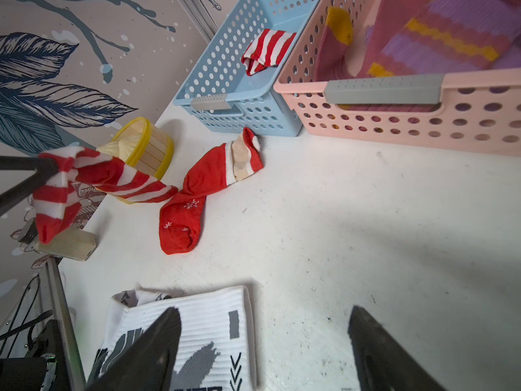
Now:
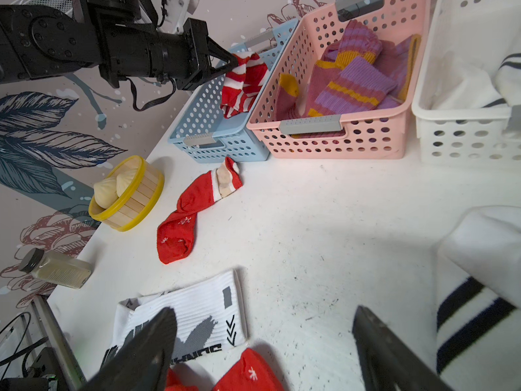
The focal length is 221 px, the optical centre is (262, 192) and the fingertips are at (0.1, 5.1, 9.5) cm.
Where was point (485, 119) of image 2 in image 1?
out of view
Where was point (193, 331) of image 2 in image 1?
[190, 360]
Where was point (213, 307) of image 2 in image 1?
[216, 331]
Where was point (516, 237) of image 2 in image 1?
out of view
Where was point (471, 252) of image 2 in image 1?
out of view
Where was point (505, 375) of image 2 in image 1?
out of view
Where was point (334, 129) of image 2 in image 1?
[419, 100]
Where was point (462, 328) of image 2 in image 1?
out of view
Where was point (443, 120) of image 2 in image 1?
out of view
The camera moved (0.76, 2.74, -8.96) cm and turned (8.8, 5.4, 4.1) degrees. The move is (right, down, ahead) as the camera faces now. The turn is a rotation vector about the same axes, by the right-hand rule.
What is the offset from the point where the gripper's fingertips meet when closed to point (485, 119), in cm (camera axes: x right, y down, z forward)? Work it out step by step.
Same point in image 1: out of view, so can't triangulate
Depth by eye ~ 17.5 cm
Right of the camera ~ 17.8 cm
Down from the camera ~ -5.4 cm
From the fingertips = (right, down, depth) - fingertips = (17.8, -5.4, 17.5) - (0.1, 5.1, 9.5) = (17.7, -10.5, 8.0) cm
Between the fingers? no
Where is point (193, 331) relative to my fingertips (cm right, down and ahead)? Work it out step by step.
Same point in image 1: (190, 360)
Lens distortion: small
Without the rotation = (190, 360) rotated by (-8.8, -5.4, -4.1) degrees = (169, 436)
Disparity in y = 436 - 331 = 105 px
Pixels from centre = 436 - 192 = 244 px
Depth = (focal length * move down - pixels from centre * move ahead) / disparity = (221 * 2.74 - 244 * (-8.96)) / 105 = (605.54 - (-2186.24)) / 105 = 2791.78 / 105 = 26.6 cm
Right of the camera ~ -8.3 cm
Down from the camera ~ 15.6 cm
From the fingertips = (right, down, depth) - fingertips = (-8.3, 15.6, 26.6) - (0.1, 5.1, 9.5) = (-8.4, 10.5, 17.1) cm
Between the fingers? no
